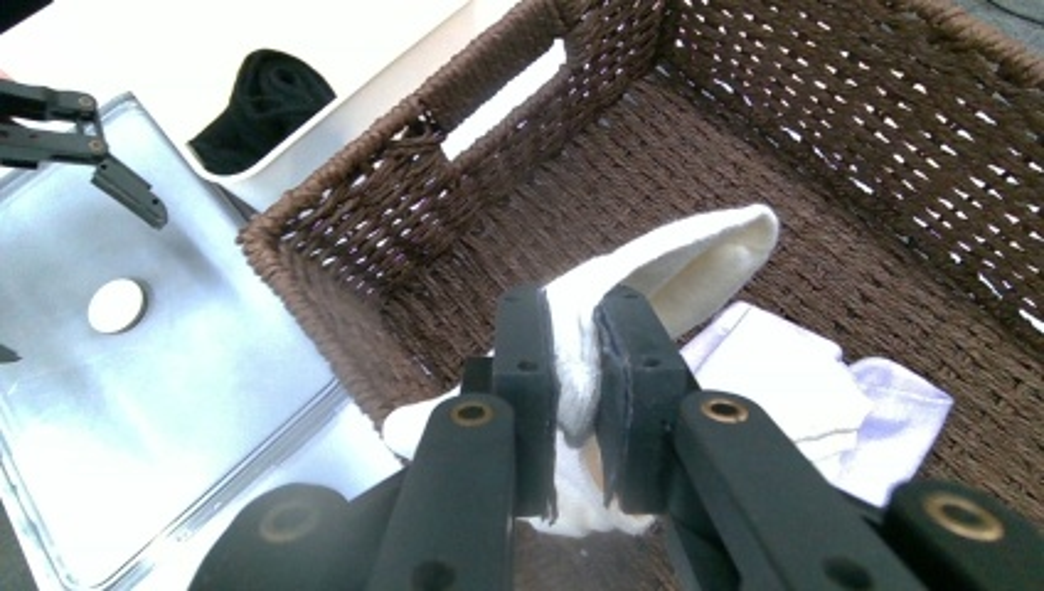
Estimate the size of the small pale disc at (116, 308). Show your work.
True span ≈ 3.4 cm
Edge pixels: (116, 279), (116, 331)
Span in pixels = 331 - 279 = 52 px
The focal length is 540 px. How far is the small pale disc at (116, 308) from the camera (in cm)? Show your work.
Depth = focal length * true span / span in pixels = 540 * 3.4 / 52 = 35.3 cm
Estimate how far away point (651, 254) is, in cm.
12.7
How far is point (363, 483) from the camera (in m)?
0.28
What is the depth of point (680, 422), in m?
0.07
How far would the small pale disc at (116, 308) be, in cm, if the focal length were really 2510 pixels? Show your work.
Depth = focal length * true span / span in pixels = 2510 * 3.4 / 52 = 164.1 cm
